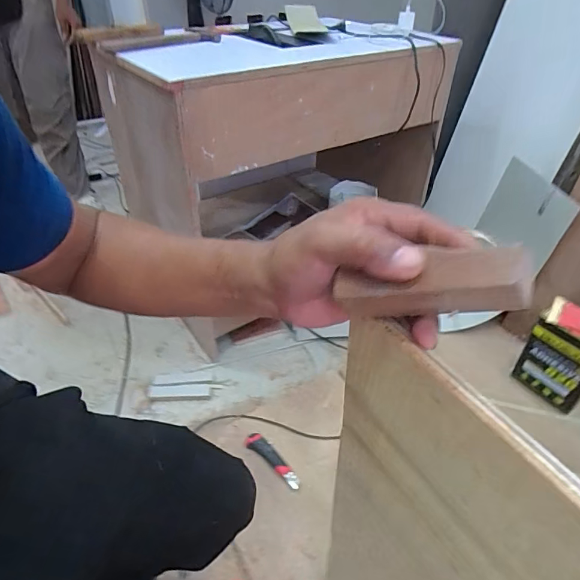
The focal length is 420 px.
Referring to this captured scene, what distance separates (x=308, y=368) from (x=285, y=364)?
0.074 meters

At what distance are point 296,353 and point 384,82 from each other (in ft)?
2.702

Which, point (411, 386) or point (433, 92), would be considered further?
point (433, 92)

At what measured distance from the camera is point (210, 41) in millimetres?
1112

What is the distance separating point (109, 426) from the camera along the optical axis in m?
0.573

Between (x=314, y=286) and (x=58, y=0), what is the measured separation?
1.902 meters

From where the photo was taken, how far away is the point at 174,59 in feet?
3.684

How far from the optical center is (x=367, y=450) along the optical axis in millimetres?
382

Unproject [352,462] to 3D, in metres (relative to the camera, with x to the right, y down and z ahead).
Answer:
(0.061, 0.169, 0.422)

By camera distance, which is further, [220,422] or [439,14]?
[439,14]

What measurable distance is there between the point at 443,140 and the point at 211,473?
1.387m

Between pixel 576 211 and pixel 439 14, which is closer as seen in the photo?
pixel 576 211

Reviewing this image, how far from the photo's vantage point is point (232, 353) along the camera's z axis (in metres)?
1.370

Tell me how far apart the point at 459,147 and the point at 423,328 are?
1.413 m

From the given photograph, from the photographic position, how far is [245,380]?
125.9 cm

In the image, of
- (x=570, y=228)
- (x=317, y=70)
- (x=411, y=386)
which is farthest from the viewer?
(x=570, y=228)

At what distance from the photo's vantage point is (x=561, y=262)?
3.776ft

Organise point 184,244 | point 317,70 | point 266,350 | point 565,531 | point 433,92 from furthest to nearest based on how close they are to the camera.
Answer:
point 266,350 > point 433,92 > point 317,70 > point 184,244 > point 565,531

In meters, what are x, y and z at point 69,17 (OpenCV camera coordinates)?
(-0.835, -1.029, 1.558)

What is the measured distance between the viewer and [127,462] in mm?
547

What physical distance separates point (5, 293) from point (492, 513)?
5.424ft

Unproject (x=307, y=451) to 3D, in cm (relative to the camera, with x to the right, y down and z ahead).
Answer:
(4.3, 39.0, 104.0)

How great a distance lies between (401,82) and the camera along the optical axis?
109.5cm
